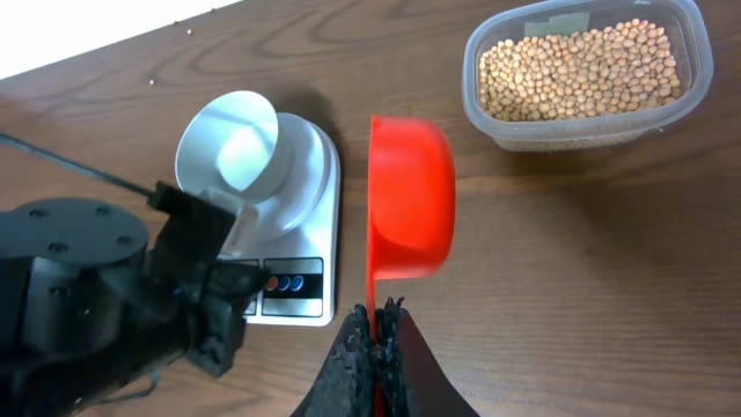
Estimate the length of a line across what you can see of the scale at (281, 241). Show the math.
True size ≈ 22.1 cm
Opposite edges: (252, 322), (261, 96)
Apparent size = √((261 - 252)² + (322 - 96)²) = 226 px
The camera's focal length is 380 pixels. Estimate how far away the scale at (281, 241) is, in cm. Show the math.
Depth = focal length × true size / apparent size = 380 × 22.1 / 226 = 37.2 cm
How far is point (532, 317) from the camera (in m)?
0.297
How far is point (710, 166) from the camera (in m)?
0.288
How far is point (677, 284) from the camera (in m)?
0.271
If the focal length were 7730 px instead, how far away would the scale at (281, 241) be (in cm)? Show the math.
Depth = focal length × true size / apparent size = 7730 × 22.1 / 226 = 755.9 cm
